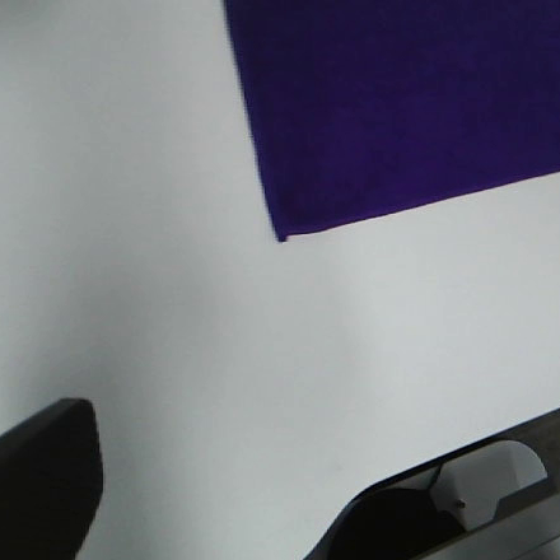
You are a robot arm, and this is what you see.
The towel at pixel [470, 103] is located 11in from the end effector's fingertips.
